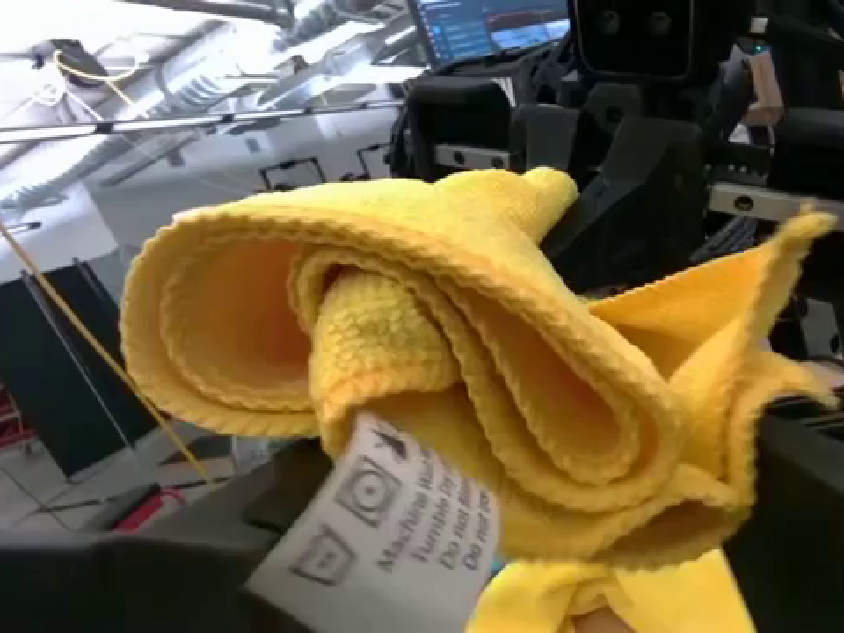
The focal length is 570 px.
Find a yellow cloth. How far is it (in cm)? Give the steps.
Position in the image: (327, 299)
Edge pixels: (125, 294), (764, 402)
Size in the image = √((764 − 125)² + (402 − 294)²) = 648 px
Real size ≈ 10.1 cm
Distance = focal length × real size ÷ size in the image = 570 × 10.1 ÷ 648 = 8.9 cm
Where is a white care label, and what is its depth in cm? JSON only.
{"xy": [378, 561], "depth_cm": 6.6}
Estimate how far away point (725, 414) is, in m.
0.088
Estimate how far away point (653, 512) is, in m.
0.084
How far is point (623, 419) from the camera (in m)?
0.082
